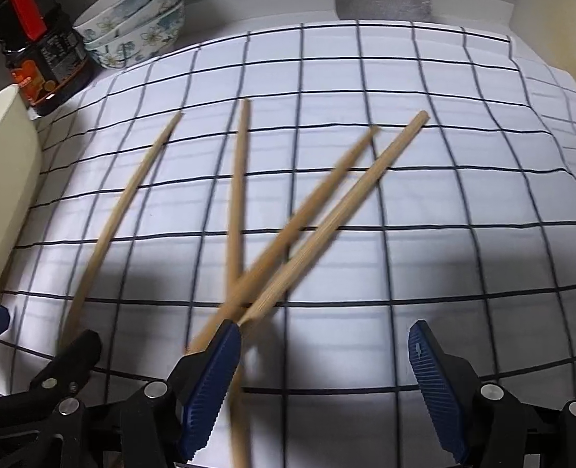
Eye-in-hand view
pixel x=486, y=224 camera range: 14.4 centimetres.
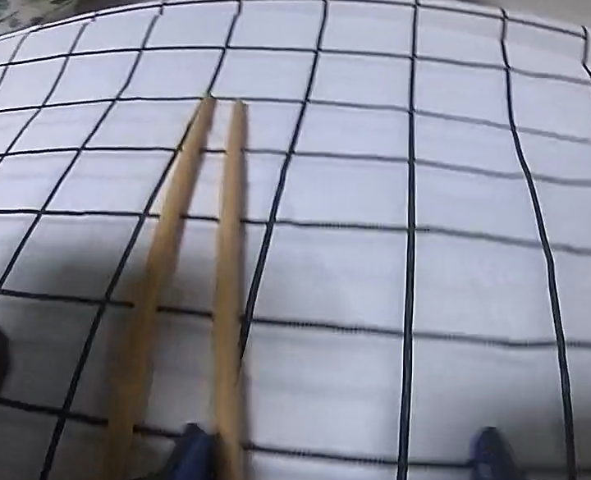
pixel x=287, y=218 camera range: 17.4 centimetres.
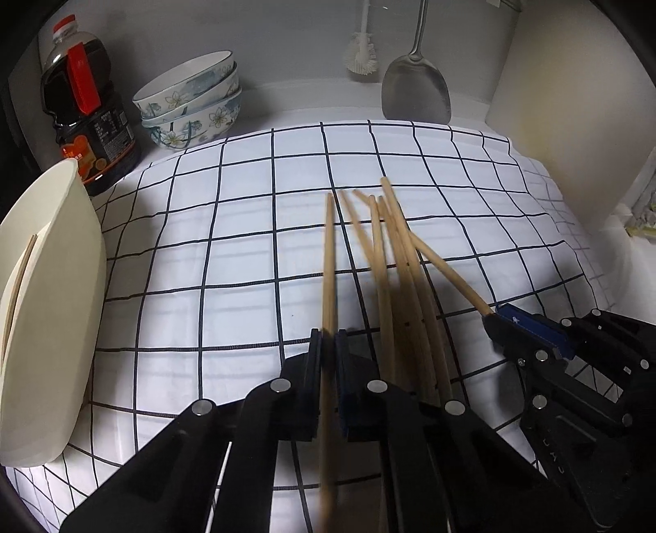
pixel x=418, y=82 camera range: 20.5 centimetres.
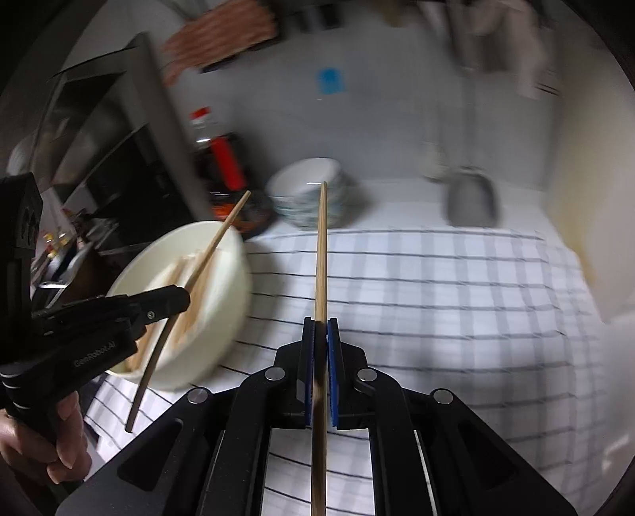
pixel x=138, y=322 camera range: 10.7 centimetres.
